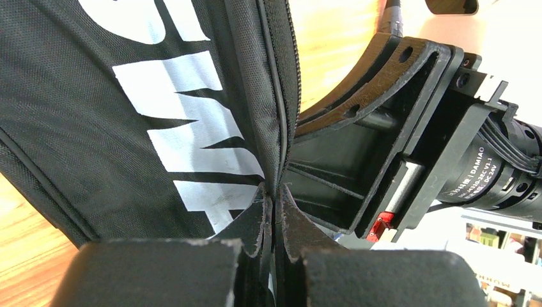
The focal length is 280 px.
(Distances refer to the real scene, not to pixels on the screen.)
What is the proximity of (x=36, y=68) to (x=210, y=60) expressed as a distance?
77 mm

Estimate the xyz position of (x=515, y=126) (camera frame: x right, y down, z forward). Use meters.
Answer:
(0.128, -0.016, 0.146)

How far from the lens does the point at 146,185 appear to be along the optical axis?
0.497 feet

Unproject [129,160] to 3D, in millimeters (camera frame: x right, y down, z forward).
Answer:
(-77, 2, 144)

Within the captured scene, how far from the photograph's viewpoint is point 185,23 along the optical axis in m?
0.142

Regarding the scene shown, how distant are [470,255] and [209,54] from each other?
0.673 metres

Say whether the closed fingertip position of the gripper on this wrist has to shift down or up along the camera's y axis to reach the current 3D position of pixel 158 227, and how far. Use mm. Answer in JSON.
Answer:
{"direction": "down", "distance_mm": 24}

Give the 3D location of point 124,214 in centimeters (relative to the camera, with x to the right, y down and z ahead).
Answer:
(-8.1, 3.1, 14.8)

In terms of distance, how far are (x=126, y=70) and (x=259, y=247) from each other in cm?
11.5

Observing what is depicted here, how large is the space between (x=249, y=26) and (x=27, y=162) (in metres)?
0.113

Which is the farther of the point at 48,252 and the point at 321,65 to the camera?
the point at 321,65

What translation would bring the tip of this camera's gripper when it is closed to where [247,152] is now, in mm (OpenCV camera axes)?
(-16, -20, 17)

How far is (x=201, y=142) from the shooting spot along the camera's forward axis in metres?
0.160

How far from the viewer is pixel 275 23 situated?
0.333ft

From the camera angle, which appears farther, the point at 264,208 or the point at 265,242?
the point at 264,208

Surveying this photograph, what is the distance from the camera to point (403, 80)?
0.367 feet

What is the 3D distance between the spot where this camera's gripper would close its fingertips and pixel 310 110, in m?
0.048

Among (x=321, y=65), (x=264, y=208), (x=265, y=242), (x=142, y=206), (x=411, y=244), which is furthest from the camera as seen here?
(x=411, y=244)

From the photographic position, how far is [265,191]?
0.127m

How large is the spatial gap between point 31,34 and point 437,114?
0.581ft

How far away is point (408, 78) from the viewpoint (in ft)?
0.364

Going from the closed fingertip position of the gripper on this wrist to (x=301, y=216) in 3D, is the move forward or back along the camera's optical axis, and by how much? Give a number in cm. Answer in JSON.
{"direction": "back", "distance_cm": 5.2}

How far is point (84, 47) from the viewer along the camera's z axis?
0.407 ft

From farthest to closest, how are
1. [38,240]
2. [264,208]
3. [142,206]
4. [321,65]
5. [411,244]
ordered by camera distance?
[411,244], [321,65], [142,206], [38,240], [264,208]

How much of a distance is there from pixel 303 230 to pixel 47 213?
121 mm

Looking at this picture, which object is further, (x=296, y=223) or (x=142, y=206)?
(x=142, y=206)

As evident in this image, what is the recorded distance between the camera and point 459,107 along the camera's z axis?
0.114 meters
